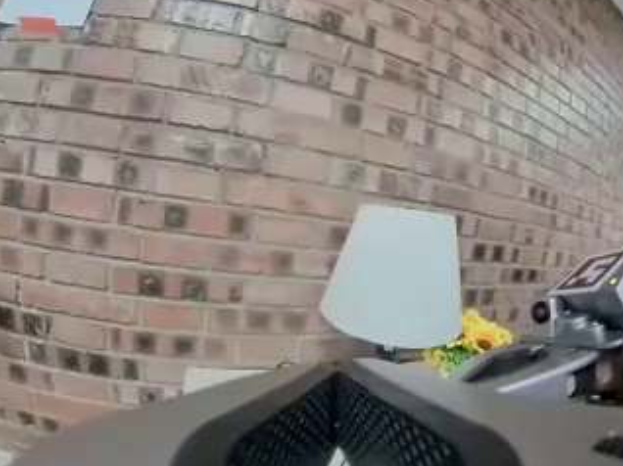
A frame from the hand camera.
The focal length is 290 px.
| distance camera to the lamp | 36 cm |
| the lamp real width | 17 cm |
